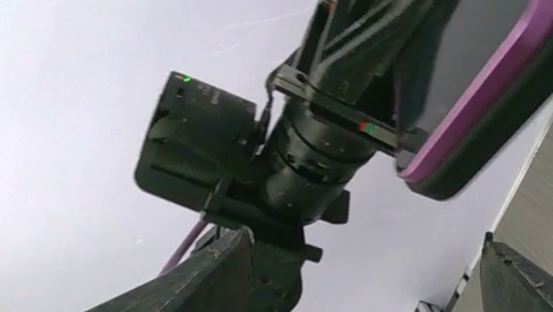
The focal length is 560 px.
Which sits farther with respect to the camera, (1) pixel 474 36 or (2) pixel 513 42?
(1) pixel 474 36

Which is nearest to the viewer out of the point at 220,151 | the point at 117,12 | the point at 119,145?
the point at 220,151

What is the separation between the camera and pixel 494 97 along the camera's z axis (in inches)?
5.17

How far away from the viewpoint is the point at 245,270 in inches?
5.84

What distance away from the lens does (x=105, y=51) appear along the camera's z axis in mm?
663

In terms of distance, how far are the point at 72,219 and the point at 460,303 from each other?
49.9 cm

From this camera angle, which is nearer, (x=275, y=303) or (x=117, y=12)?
(x=275, y=303)

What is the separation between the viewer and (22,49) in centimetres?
65.8

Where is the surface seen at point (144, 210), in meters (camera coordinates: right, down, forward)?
(-0.160, 0.069, 0.723)

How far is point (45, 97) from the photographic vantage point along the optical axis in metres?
0.675

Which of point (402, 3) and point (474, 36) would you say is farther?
point (402, 3)

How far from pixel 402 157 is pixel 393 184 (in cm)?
58.3

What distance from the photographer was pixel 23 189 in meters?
0.705

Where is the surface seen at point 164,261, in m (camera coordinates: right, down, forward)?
(-0.141, 0.138, 0.745)

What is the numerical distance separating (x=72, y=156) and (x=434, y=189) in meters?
0.611

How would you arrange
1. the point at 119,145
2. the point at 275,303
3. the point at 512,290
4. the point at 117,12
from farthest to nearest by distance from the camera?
1. the point at 119,145
2. the point at 117,12
3. the point at 275,303
4. the point at 512,290

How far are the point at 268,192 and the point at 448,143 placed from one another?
0.197 m

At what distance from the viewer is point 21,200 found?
709mm

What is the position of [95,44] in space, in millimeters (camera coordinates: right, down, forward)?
(-194, -122, 660)

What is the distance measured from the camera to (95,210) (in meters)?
0.719

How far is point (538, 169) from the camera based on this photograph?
626 mm

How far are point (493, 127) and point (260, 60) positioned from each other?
0.554 m

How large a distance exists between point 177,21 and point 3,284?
0.393 metres
